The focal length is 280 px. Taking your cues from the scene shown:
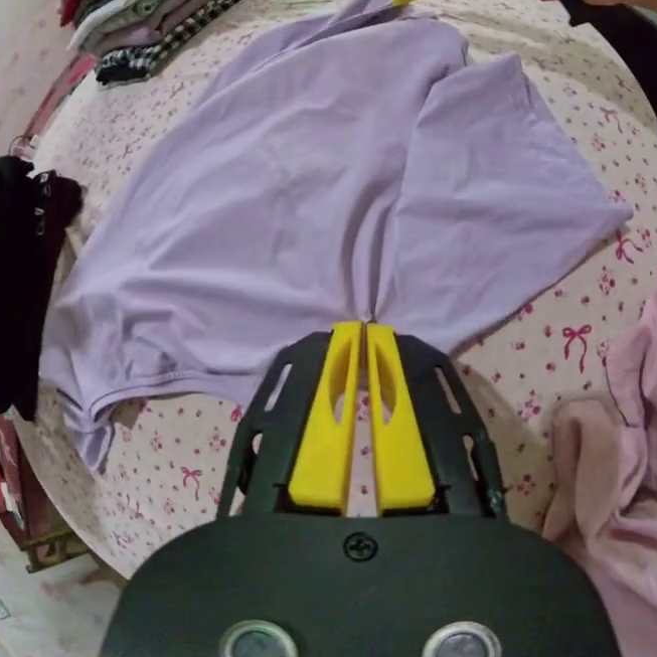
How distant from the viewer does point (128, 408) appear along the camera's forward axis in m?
0.284

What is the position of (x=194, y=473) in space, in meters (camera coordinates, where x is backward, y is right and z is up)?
(-0.256, -0.142, -0.148)

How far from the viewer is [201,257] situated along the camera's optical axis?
0.833ft

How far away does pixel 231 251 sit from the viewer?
0.807 ft

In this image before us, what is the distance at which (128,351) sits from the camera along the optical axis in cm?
28.1

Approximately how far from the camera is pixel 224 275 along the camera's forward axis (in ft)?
0.791

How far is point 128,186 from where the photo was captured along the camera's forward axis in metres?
0.321

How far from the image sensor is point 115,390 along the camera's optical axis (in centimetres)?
28.3

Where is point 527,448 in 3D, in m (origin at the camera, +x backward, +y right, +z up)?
(-0.178, 0.157, -0.098)

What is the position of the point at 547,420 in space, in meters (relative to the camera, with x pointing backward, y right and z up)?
(-0.175, 0.173, -0.075)

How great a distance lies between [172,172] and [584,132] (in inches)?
18.83

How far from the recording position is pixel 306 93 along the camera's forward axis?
0.797ft

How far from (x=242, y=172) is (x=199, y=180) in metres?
0.055

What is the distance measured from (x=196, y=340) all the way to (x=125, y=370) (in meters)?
0.121

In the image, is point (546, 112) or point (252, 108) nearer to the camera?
point (546, 112)

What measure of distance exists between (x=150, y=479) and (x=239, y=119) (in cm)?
42.6

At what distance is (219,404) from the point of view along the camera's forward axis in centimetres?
24.8

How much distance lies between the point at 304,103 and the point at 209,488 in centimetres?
40.3

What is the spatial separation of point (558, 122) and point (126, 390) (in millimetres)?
557
